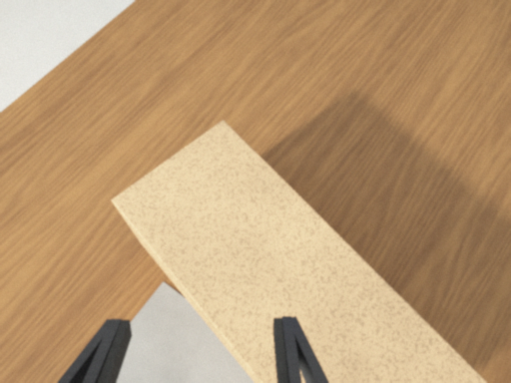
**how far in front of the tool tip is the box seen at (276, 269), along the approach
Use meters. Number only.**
0.118

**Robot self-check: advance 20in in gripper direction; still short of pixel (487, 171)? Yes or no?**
no

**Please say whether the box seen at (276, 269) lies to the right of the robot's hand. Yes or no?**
yes

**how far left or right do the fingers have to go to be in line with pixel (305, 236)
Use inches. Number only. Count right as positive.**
+1.9

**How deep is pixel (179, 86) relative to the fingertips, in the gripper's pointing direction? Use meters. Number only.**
0.332

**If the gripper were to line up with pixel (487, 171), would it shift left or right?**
right

